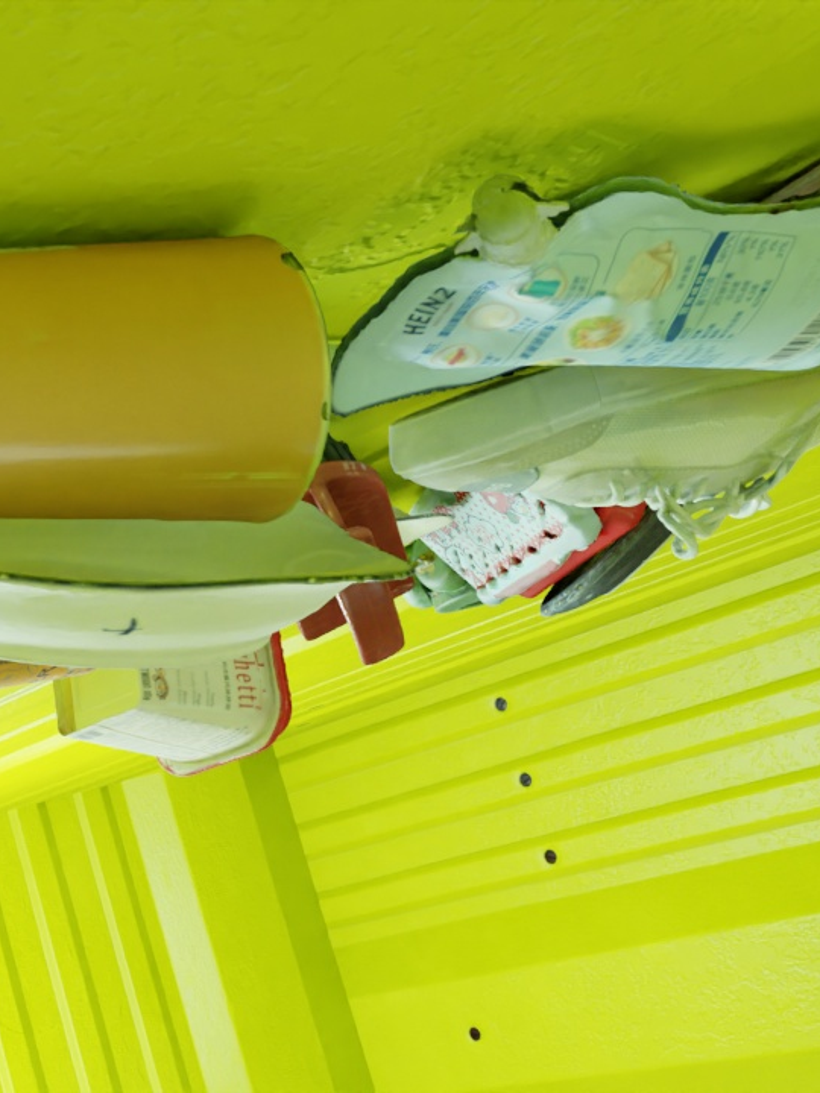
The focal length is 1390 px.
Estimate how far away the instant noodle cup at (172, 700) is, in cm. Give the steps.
Edges: (58, 729), (288, 682)
Physical size across the view ~ 14.7 cm
Size in pixels = sqrt((288 - 58)**2 + (729 - 682)**2) = 235 px
Depth = focal length * physical size / size in pixels = 1390 * 14.7 / 235 = 86.9 cm
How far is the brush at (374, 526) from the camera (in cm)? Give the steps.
Edges: (368, 465), (362, 661)
Physical size across the view ~ 9.0 cm
Size in pixels = sqrt((368 - 362)**2 + (661 - 465)**2) = 196 px
Depth = focal length * physical size / size in pixels = 1390 * 9.0 / 196 = 63.8 cm
